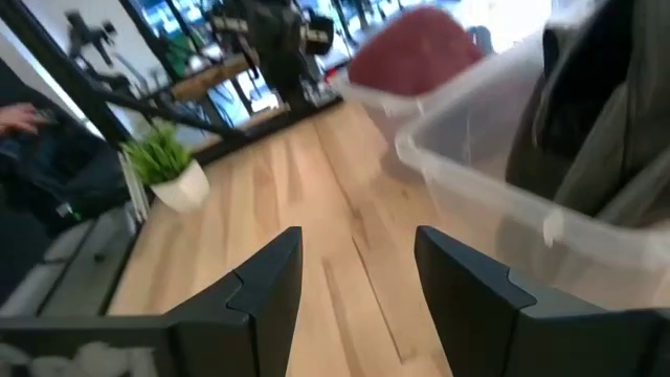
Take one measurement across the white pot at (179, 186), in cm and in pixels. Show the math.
True size: about 8.7 cm
Edges: (165, 202), (207, 177)
Size in the image = sqrt((207 - 165)^2 + (202 - 177)^2) = 49 px
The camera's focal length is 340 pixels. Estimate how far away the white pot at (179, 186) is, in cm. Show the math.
Distance = focal length * true size / size in the image = 340 * 8.7 / 49 = 60.4 cm
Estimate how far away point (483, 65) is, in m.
0.306
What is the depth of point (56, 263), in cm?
279.6
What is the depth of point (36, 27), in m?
0.579
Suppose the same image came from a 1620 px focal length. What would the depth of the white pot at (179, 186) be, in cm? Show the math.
Distance = focal length * true size / size in the image = 1620 * 8.7 / 49 = 287.6 cm
